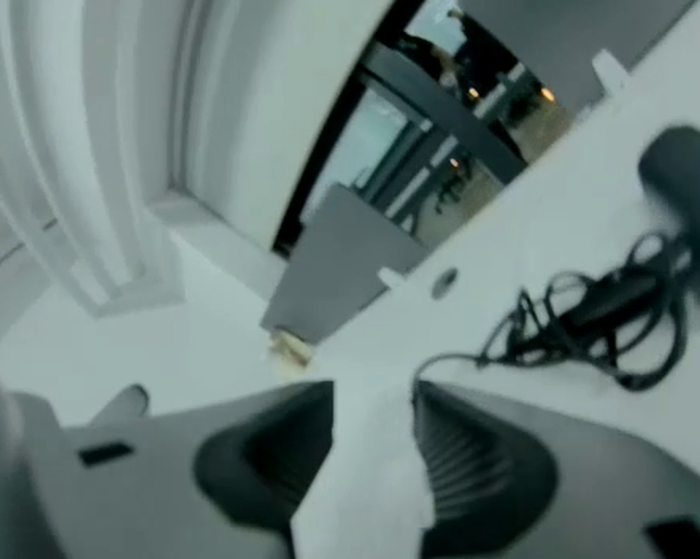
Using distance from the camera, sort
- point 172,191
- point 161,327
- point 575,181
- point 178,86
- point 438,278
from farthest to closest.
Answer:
1. point 161,327
2. point 172,191
3. point 178,86
4. point 438,278
5. point 575,181

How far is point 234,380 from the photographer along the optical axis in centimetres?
148.9

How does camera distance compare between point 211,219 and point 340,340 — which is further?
point 211,219

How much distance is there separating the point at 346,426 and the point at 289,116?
2.674ft

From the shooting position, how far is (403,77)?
1.588ft

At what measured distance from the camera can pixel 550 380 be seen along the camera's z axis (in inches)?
5.64

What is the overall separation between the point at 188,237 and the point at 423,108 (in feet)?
3.485

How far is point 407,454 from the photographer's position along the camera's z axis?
0.771 feet

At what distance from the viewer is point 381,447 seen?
280mm

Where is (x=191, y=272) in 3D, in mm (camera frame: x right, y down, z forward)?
(-857, -32, 1182)

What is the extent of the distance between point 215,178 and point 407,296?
96.2 centimetres

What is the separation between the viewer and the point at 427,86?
0.481 m

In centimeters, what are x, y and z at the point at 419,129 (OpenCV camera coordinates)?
(19.3, -42.6, 59.1)

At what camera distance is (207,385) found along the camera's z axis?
1.398 metres

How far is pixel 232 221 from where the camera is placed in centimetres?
108.6

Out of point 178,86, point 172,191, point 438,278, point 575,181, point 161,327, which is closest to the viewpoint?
point 575,181

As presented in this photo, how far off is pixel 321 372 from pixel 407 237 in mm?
479

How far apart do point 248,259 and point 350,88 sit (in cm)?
82.3

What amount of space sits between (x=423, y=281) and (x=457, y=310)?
15.3 centimetres

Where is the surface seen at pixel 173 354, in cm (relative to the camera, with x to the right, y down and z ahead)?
(-116.8, 50.2, 138.4)

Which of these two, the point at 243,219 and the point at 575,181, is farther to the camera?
the point at 243,219

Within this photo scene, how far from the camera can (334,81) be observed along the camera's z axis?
0.527 metres

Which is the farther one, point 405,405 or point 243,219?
point 243,219
